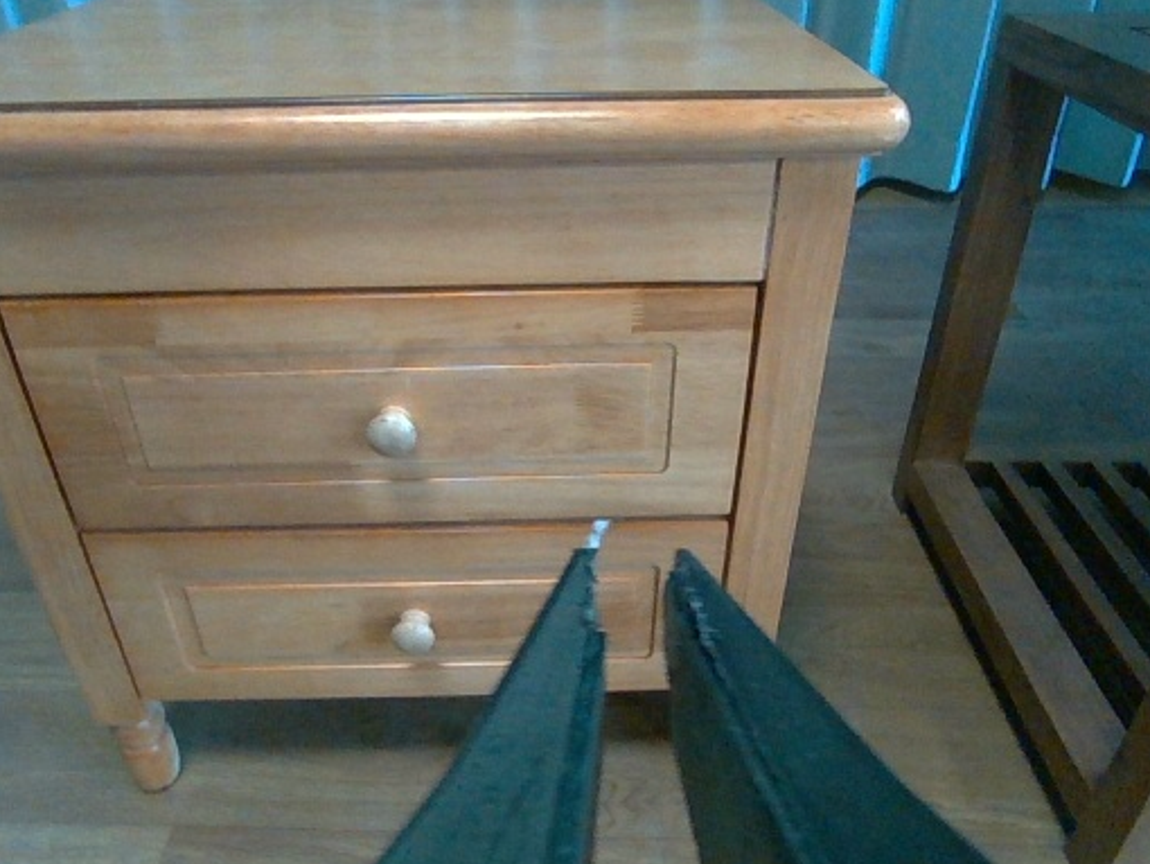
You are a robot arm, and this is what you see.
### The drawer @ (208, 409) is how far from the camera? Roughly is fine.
roughly 47 centimeters

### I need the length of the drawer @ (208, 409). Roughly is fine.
roughly 37 centimeters

